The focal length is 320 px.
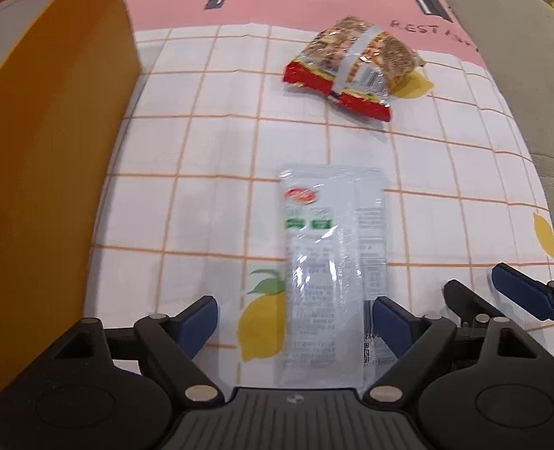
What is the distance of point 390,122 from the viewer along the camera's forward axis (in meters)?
0.21

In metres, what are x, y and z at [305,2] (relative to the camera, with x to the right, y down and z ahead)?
(0.027, -0.238, 0.275)

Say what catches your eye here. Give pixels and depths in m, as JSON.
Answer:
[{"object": "flat silver-white sachet pack", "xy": [329, 266], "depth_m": 0.173}, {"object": "orange box", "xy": [41, 148], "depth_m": 0.112}]

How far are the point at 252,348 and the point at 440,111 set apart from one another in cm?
22.8

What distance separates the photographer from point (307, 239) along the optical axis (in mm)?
179

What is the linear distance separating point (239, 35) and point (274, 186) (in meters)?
0.16

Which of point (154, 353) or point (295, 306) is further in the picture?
point (295, 306)

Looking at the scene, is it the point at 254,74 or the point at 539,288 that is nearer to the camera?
the point at 539,288

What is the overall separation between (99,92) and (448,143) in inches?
9.80

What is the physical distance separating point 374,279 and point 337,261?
2.4 centimetres

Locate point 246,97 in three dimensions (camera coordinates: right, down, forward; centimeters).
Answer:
(-2.3, -9.3, 21.6)

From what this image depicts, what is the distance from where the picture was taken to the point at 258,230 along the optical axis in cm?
17.9

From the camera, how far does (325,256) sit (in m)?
0.17

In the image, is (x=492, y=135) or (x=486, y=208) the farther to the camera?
(x=492, y=135)

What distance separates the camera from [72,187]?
14.4 cm

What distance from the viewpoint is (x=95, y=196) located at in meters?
0.17

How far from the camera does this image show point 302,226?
18.1cm

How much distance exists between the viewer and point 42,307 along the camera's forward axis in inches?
4.51
